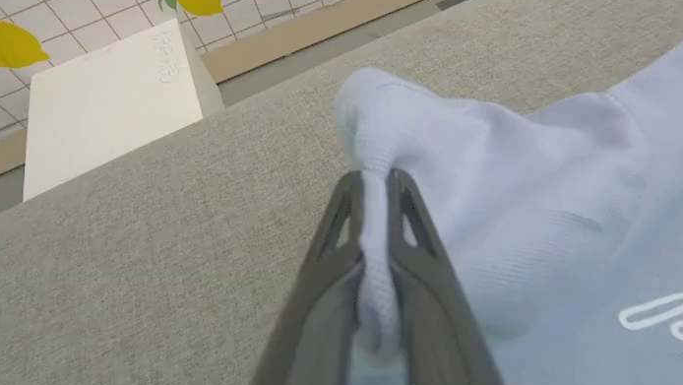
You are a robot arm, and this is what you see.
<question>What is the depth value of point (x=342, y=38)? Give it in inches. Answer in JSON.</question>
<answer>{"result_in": 31.8}</answer>
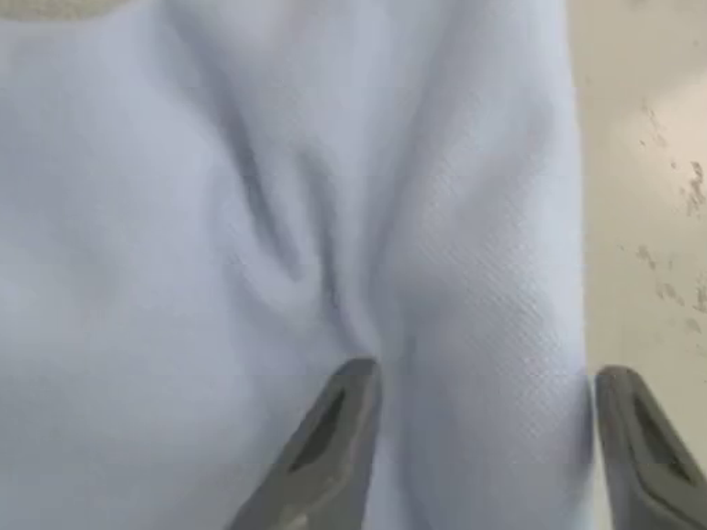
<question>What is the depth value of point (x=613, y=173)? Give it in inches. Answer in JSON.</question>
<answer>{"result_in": 37.2}</answer>
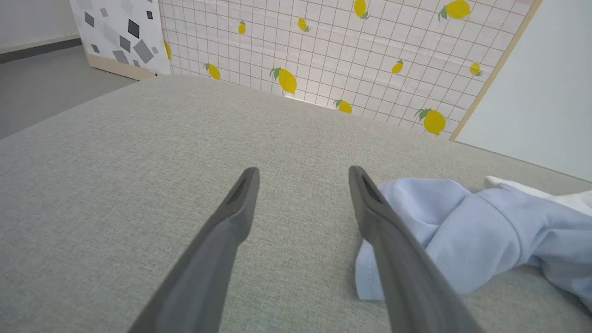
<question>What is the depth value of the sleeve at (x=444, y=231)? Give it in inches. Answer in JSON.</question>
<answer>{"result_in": 6.1}</answer>
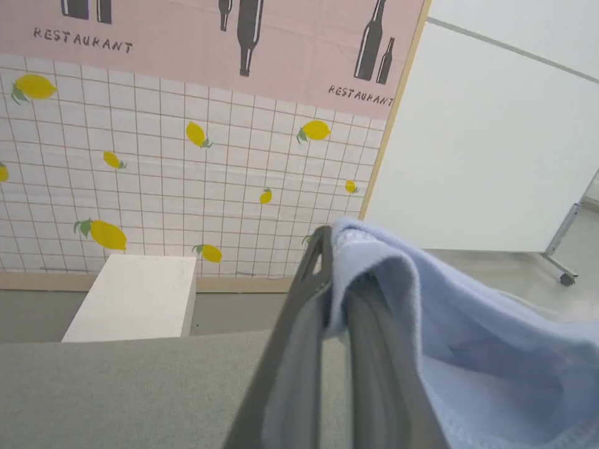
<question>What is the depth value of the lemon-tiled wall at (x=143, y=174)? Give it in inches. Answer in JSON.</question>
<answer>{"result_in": 29.5}</answer>
